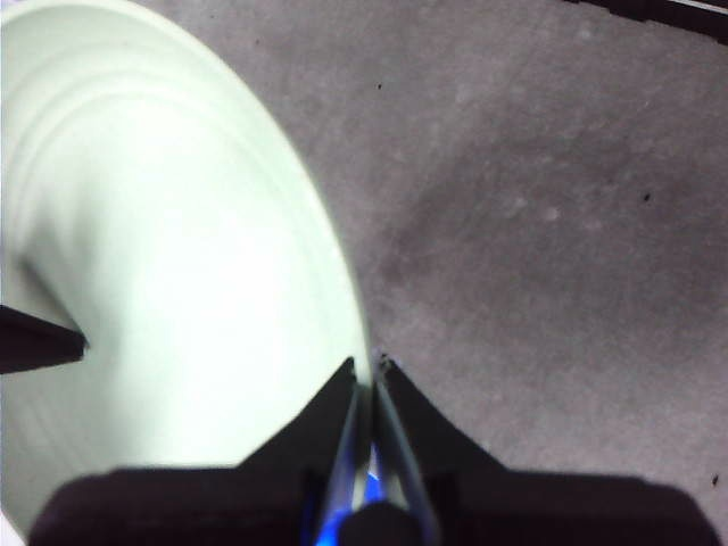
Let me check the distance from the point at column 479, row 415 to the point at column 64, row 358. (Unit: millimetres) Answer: 247
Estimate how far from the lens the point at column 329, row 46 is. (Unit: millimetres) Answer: 435
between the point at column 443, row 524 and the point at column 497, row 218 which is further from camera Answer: point at column 497, row 218
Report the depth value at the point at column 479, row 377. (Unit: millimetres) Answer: 345
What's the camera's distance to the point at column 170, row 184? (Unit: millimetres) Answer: 166
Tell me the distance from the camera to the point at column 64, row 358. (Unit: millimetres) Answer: 196
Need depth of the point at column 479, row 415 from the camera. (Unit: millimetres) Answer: 343
